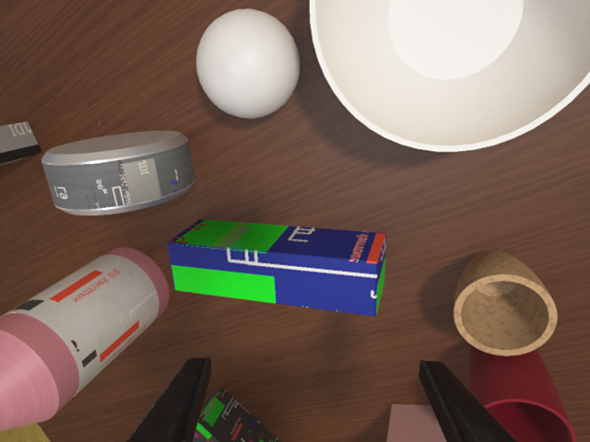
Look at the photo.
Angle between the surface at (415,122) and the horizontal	71°
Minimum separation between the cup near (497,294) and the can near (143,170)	16.8 centimeters
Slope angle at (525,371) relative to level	87°
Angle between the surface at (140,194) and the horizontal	47°
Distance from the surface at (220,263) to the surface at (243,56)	12.6 centimeters
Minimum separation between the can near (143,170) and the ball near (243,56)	3.3 centimeters
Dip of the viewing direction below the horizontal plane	63°
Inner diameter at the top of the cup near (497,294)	4.1 centimeters
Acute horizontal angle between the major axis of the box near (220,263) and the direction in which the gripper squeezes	4°
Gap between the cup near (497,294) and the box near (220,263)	4.2 centimeters
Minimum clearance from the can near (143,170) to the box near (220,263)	3.1 centimeters
